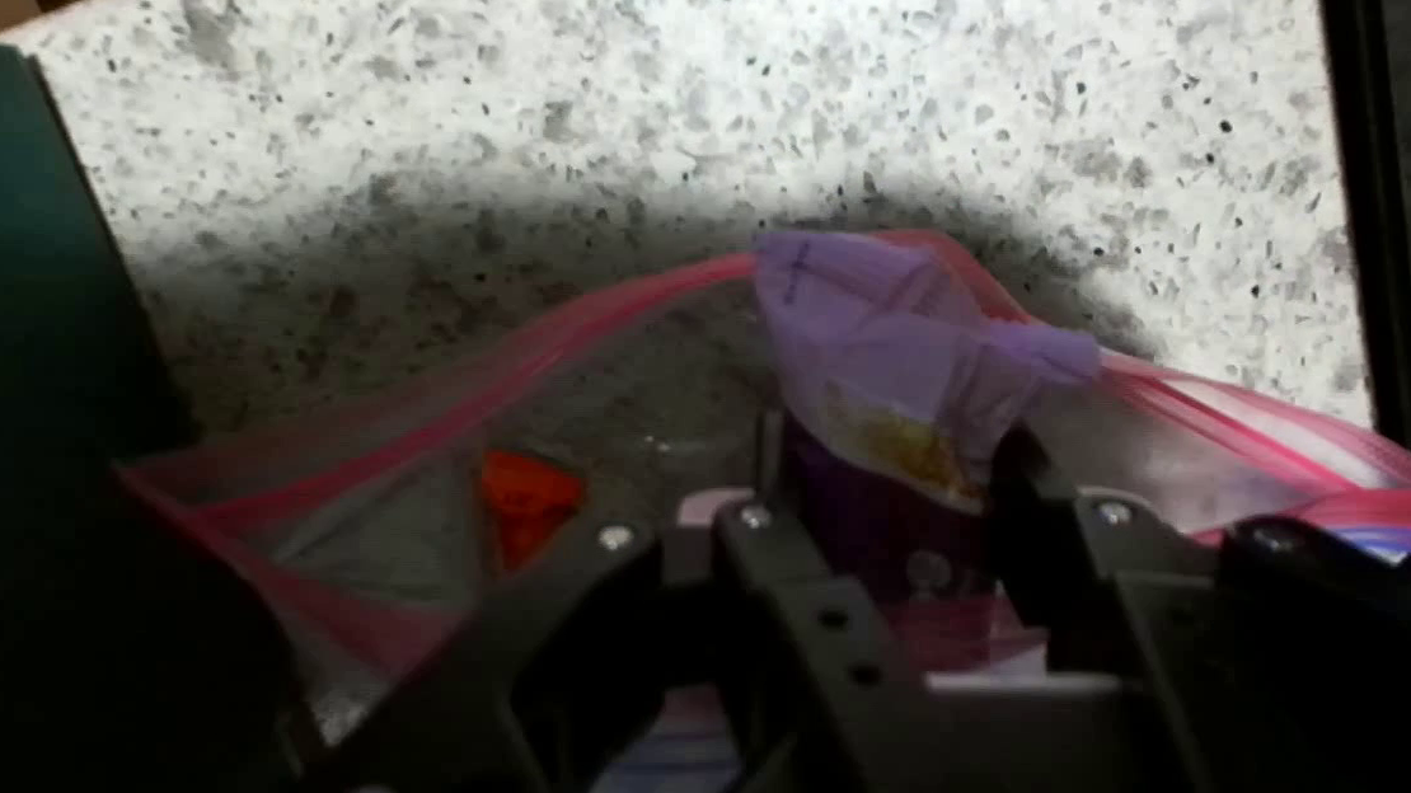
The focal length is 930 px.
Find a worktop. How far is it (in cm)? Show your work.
Location: (706, 88)
Edge pixels: (87, 171), (1338, 165)
Apparent span = sqrt((1338 - 87)^2 + (171 - 165)^2) = 1251 px
Actual span: about 28.6 cm
Distance from the camera = focal length * actual span / apparent span = 930 * 28.6 / 1251 = 21.3 cm
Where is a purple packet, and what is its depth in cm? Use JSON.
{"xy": [871, 328], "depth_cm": 14.8}
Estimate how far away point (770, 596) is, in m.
0.100
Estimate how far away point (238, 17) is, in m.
0.209
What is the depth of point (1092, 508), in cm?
12.9
